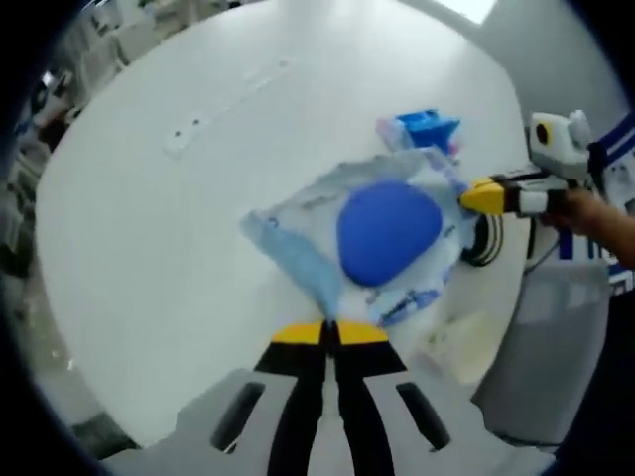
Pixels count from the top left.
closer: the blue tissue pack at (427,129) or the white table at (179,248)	white table
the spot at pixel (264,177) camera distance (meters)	0.23
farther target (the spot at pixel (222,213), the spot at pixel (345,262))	spot at pixel (222,213)
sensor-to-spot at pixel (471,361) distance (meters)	0.14
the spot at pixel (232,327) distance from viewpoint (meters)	0.18
